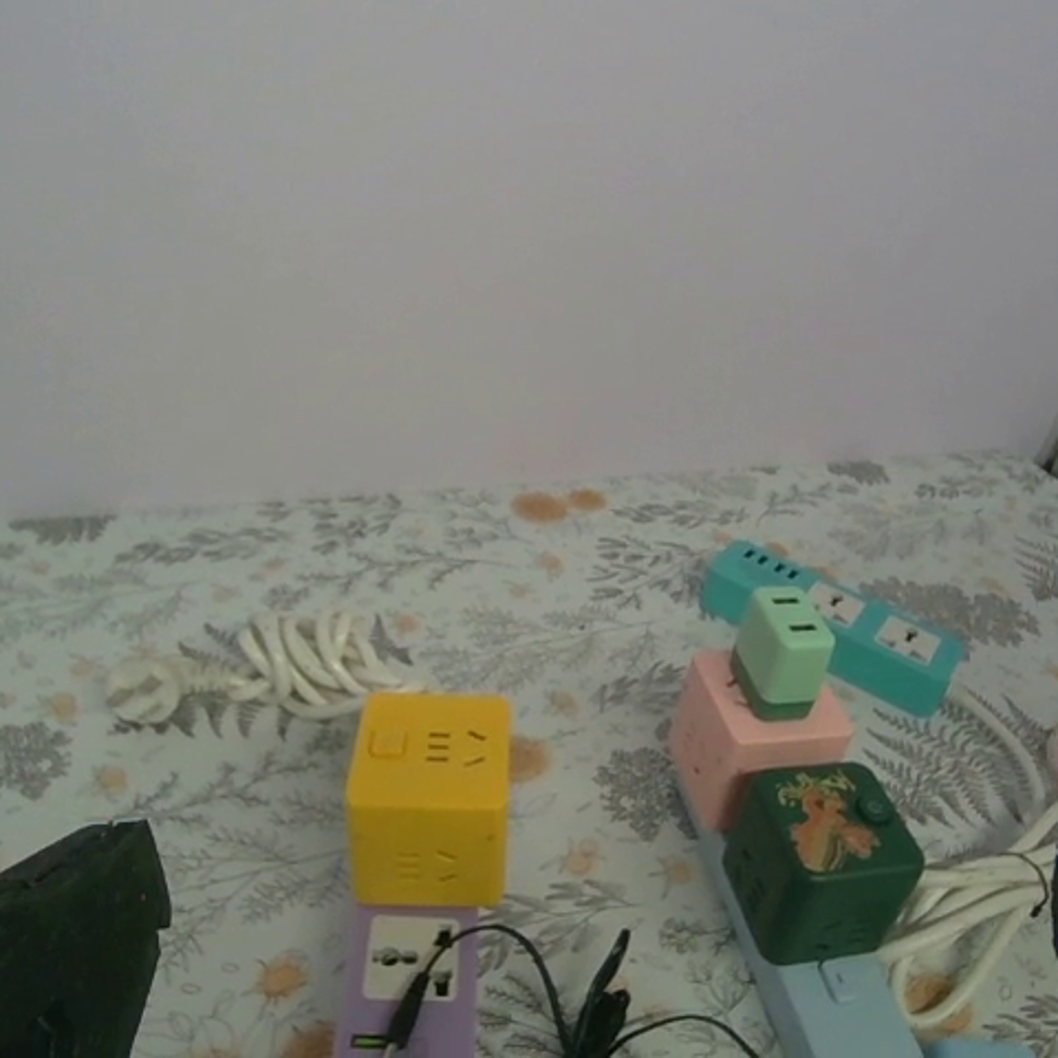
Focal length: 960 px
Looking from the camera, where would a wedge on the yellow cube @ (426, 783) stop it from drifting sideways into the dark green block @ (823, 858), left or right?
right
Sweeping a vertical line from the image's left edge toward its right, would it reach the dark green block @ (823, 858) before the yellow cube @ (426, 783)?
no
